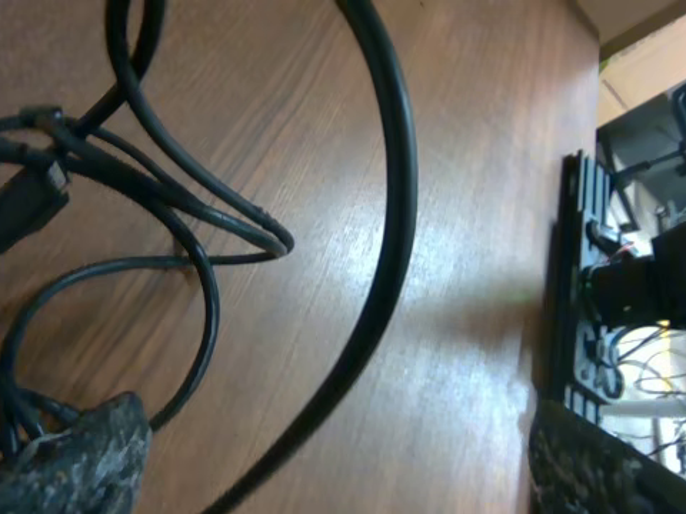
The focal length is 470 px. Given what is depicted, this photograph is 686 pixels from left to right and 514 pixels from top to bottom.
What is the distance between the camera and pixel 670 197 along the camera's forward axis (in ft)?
8.129

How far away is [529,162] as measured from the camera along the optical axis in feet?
1.706

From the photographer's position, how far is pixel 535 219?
1.620 feet

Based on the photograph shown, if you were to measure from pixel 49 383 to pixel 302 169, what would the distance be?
0.200m

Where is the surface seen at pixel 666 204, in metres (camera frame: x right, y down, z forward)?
(1.782, -0.287, 2.508)

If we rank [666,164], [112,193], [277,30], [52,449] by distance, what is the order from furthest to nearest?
1. [666,164]
2. [277,30]
3. [112,193]
4. [52,449]

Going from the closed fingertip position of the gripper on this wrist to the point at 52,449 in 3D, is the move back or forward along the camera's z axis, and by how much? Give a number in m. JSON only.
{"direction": "back", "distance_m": 0.027}

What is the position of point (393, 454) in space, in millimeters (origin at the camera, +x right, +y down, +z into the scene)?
(34, 133, 311)

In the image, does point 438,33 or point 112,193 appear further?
point 438,33

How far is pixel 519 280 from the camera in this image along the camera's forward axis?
1.471 feet

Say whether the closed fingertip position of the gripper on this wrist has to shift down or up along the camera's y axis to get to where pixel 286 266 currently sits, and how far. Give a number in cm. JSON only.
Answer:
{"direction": "up", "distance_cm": 2.8}

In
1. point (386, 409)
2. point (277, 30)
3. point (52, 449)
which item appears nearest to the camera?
point (52, 449)

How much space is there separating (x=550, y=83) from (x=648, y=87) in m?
1.763

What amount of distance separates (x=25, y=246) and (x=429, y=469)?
283mm

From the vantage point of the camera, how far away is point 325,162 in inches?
13.64

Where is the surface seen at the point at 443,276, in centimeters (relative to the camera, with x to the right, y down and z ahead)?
(8.4, 1.6, 38.8)

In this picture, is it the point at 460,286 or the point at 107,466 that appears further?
the point at 460,286

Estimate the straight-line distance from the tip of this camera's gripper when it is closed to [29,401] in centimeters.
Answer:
17.9

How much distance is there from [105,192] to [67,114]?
46mm

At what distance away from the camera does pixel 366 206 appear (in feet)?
1.176

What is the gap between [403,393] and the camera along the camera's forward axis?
1.085 feet

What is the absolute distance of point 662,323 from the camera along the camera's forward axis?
1.350 feet

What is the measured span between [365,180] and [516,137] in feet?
0.805

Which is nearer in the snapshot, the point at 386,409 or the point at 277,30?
the point at 386,409

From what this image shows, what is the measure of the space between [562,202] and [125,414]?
55.0 centimetres

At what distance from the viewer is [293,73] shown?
13.89 inches

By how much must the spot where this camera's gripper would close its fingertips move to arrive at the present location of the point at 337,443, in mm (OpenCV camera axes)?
(-3, 83, 195)
